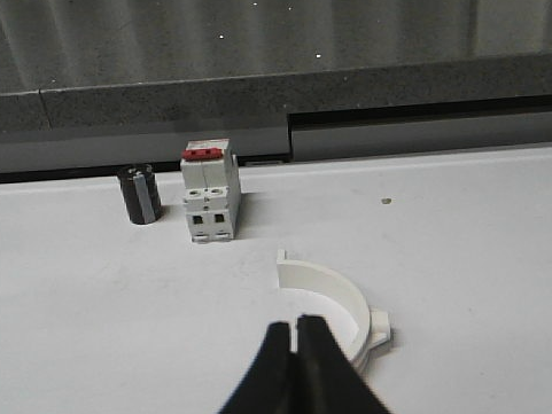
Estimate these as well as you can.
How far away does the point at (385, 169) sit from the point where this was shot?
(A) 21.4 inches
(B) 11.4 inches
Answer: A
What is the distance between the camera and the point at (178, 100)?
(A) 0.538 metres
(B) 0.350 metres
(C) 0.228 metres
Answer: A
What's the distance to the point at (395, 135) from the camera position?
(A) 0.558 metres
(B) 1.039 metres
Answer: A
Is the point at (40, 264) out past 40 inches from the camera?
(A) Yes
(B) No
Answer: B
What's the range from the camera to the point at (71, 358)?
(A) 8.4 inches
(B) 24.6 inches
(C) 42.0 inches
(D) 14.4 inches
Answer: D
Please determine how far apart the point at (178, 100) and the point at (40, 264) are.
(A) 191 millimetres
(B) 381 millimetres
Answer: A
